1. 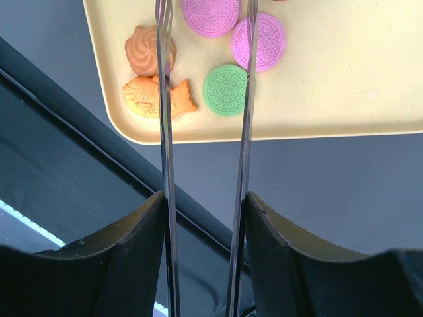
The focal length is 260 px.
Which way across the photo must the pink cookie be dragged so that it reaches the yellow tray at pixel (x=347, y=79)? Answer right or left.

right

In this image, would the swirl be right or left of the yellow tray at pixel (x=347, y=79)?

left

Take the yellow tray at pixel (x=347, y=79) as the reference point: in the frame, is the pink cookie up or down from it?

up

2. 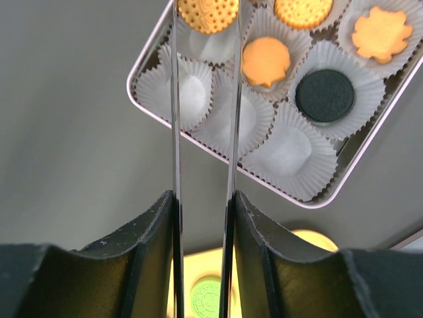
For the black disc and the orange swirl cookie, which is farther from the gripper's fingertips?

the orange swirl cookie

